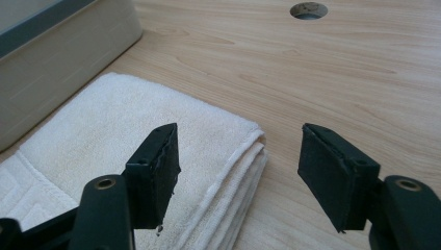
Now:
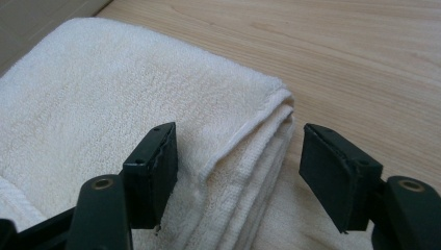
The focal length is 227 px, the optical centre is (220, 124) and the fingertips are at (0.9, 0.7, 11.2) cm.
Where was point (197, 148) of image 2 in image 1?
[200, 168]
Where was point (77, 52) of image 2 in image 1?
[115, 101]
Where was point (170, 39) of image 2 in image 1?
[181, 94]
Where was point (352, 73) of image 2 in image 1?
[312, 118]
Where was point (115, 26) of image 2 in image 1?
[142, 83]
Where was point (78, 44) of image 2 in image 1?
[115, 95]
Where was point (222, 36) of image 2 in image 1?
[217, 83]
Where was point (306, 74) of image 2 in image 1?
[279, 117]
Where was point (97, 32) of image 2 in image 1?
[129, 88]
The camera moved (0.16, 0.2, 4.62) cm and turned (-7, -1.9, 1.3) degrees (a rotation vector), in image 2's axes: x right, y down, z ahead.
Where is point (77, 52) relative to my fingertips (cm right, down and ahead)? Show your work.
In image 1: (115, 101)
Lens distortion: small
Corrected for the turn = (115, 101) rotated by (7, 1.9, -1.3) degrees = (121, 75)
Shift in x = 121 − 77 = 44 px
Pixels from centre = 121 − 220 = -99 px
Depth = (focal length × move right − pixels from centre × move ahead) / shift = (227 × 0.16 − (-99) × 4.62) / 44 = (36.32 − (-457.38)) / 44 = 493.7 / 44 = 11.2 cm
Right of the camera = (x − centre x) × depth / focal length = (77 − 220) × 11.2 / 227 = -7.1 cm
Down from the camera = (y − centre y) × depth / focal length = (52 − 124) × 11.2 / 227 = -3.6 cm
Offset = (right, down, depth) − fingertips = (-7.1, -3.6, 11.2) − (0.9, 0.7, 11.2) = (-8.0, -4.3, 0.0) cm
Between the fingers? no
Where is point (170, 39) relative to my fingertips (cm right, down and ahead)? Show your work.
In image 1: (181, 94)
Lens distortion: small
Corrected for the turn = (181, 94) rotated by (7, 1.9, -1.3) degrees = (187, 66)
Shift in y = 66 − 39 = 27 px
Pixels from centre = 66 − 124 = -58 px
Depth = (focal length × move down − pixels from centre × move ahead) / shift = (227 × 0.2 − (-58) × 4.62) / 27 = (45.4 − (-267.96)) / 27 = 313.36 / 27 = 11.6 cm
Right of the camera = (x − centre x) × depth / focal length = (170 − 220) × 11.6 / 227 = -2.6 cm
Down from the camera = (y − centre y) × depth / focal length = (39 − 124) × 11.6 / 227 = -4.3 cm
Offset = (right, down, depth) − fingertips = (-2.6, -4.3, 11.6) − (0.9, 0.7, 11.2) = (-3.5, -5.0, 0.4) cm
Between the fingers? no
